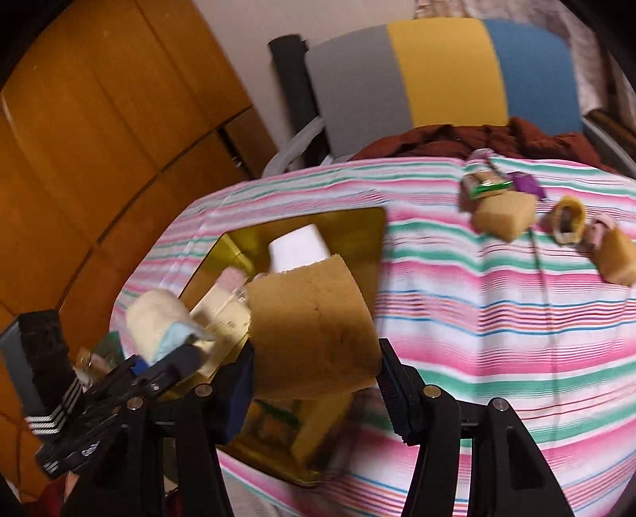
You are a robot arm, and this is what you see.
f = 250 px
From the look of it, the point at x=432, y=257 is 24.8 cm from the camera.
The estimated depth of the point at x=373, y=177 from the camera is 39.7 cm.
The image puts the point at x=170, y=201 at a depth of 82.5 cm.
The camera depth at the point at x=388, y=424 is 16.3 cm.
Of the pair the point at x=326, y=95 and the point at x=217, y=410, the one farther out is the point at x=326, y=95.
